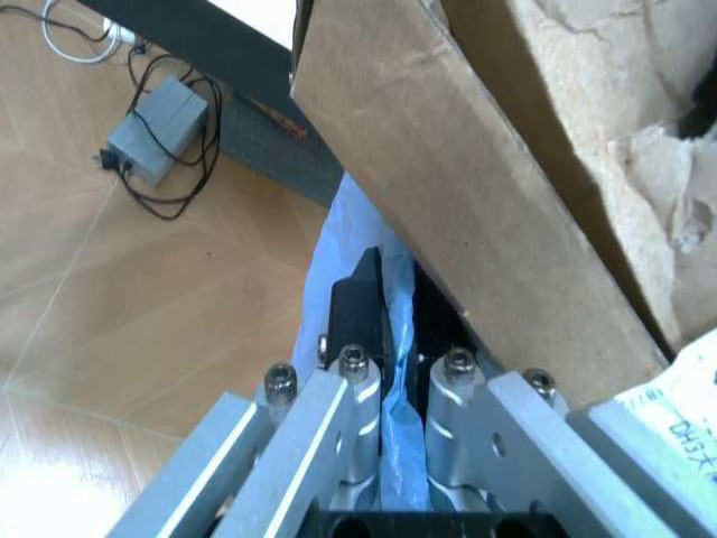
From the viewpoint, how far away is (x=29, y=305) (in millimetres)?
735

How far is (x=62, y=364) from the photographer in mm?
722

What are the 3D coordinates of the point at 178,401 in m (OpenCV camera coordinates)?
(-0.381, 0.210, 0.784)

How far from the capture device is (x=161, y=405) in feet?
2.521

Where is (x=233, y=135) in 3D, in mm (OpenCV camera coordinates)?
(-337, -284, 1007)

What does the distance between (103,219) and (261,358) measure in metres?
0.446

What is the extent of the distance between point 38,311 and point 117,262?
0.512 feet

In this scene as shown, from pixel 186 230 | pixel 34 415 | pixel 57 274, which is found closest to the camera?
pixel 34 415

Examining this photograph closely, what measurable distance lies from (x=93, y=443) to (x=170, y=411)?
137mm

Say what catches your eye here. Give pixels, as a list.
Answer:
- crinkly light-blue bag [344,230]
- torn brown cardboard box [471,225]

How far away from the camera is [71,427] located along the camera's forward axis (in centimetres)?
69.1

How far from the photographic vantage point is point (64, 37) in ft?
3.261

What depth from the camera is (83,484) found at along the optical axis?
66.9 centimetres

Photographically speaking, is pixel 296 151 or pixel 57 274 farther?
pixel 296 151

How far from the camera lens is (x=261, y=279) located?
3.123ft

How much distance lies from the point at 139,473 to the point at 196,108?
70.9cm

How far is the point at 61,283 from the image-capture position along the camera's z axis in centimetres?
77.2

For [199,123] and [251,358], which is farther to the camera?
[199,123]
